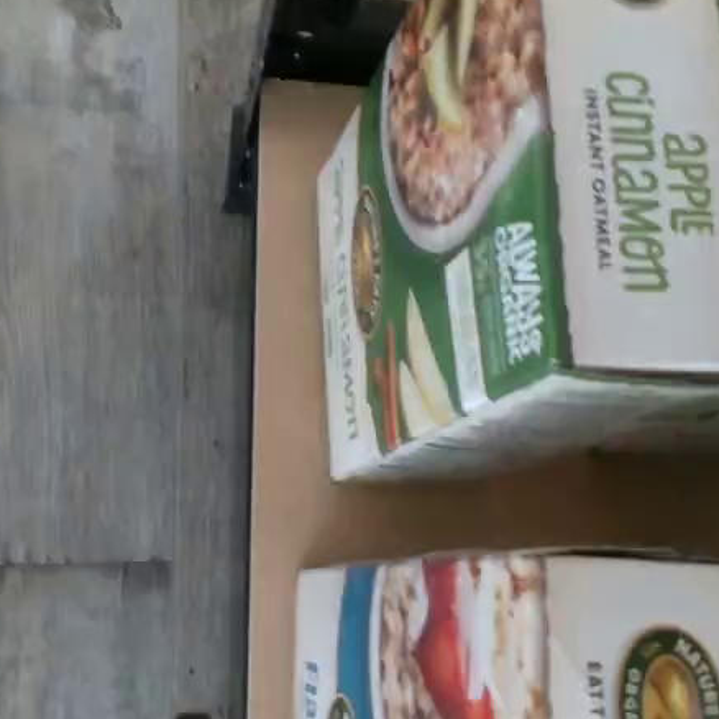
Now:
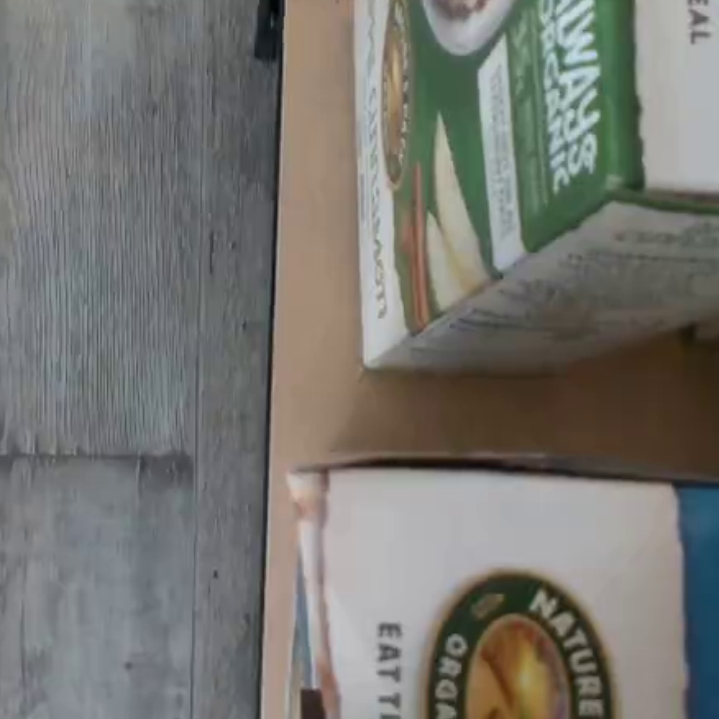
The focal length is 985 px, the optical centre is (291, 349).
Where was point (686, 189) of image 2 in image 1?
[601, 367]
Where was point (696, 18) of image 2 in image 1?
[603, 254]
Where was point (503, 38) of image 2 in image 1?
[466, 250]
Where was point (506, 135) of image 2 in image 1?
[470, 317]
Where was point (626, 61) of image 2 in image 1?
[558, 284]
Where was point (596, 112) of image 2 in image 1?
[540, 315]
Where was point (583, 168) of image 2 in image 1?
[532, 350]
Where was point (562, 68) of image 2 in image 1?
[514, 282]
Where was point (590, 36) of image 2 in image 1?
[533, 265]
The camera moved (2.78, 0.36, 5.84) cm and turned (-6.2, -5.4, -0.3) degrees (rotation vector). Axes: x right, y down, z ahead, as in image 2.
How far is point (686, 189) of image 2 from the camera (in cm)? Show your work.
Same point in image 1: (601, 367)
Lens distortion: small
Without the rotation = (601, 367) rotated by (6.2, 5.4, 0.3) degrees = (708, 261)
Shift in y = 261 - 189 = 72 px
Pixels from centre = 261 - 349 = -88 px
Depth = (focal length · move down - pixels from centre · move ahead) / shift = (985 · 0.36 - (-88) · 5.84) / 72 = (354.6 - (-513.92)) / 72 = 868.52 / 72 = 12.1 cm
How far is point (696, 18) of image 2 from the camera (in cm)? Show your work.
Same point in image 1: (603, 254)
Lens distortion: small
Without the rotation = (603, 254) rotated by (6.2, 5.4, 0.3) degrees = (716, 141)
Shift in y = 141 - 18 = 123 px
Pixels from centre = 141 - 349 = -208 px
Depth = (focal length · move down - pixels from centre · move ahead) / shift = (985 · 0.36 - (-208) · 5.84) / 123 = (354.6 - (-1214.72)) / 123 = 1569.32 / 123 = 12.8 cm
